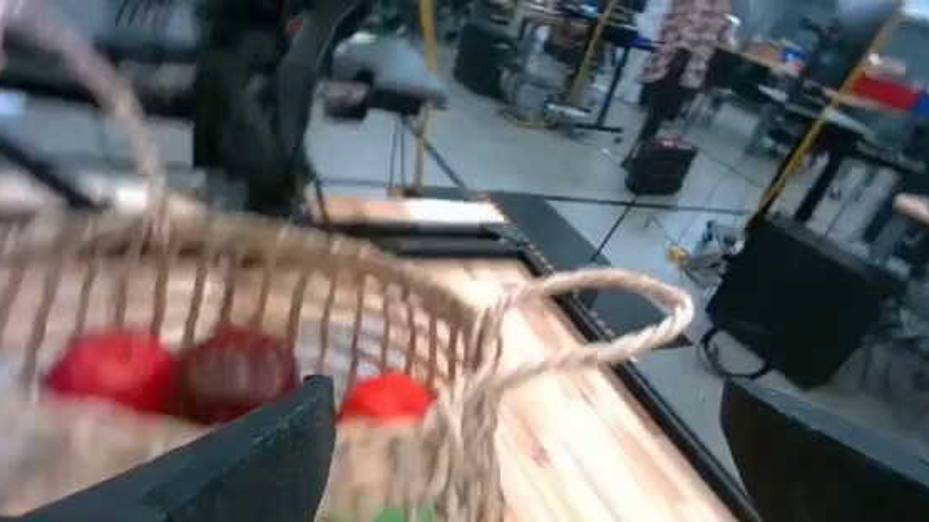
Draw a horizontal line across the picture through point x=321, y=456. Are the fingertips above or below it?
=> above
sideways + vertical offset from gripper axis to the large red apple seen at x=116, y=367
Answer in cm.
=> left 23 centimetres / down 9 centimetres
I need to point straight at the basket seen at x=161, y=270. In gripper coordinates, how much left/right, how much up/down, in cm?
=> left 23 centimetres / down 5 centimetres
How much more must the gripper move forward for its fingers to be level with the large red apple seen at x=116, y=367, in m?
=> around 0.18 metres
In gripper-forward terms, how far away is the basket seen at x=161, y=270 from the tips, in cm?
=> around 25 centimetres
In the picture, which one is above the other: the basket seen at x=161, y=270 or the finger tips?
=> the basket seen at x=161, y=270
